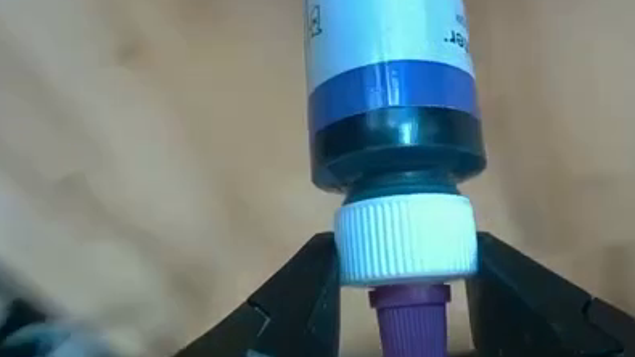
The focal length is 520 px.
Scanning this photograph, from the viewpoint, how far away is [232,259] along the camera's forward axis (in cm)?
29.6

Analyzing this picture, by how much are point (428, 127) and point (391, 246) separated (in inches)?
0.83

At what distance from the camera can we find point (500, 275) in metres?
0.09

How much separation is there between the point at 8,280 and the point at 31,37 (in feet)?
0.63

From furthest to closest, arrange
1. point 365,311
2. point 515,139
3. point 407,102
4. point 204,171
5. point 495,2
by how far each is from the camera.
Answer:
1. point 365,311
2. point 204,171
3. point 515,139
4. point 495,2
5. point 407,102

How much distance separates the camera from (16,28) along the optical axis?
0.698 feet

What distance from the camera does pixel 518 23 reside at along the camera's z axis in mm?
182

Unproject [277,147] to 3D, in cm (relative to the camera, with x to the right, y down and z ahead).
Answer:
(-1.7, -1.4, 23.7)

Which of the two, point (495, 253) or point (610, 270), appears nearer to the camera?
point (495, 253)

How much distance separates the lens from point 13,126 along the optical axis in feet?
0.81

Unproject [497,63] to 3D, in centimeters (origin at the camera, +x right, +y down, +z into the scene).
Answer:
(6.9, -4.4, 19.5)

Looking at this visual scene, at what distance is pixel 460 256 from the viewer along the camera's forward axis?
87mm

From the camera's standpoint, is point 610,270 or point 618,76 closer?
point 618,76

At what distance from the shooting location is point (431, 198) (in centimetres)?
8.8

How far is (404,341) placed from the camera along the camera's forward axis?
89 mm

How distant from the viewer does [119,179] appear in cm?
26.3

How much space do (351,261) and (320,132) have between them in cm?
2.4

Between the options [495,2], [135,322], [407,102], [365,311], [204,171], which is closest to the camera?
[407,102]

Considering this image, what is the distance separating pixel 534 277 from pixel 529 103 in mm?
141

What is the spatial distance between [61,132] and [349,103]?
0.647 feet

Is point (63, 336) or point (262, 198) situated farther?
point (63, 336)

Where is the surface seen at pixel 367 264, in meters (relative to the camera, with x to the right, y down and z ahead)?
(0.008, 0.014, 0.087)

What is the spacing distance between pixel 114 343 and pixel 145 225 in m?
0.14
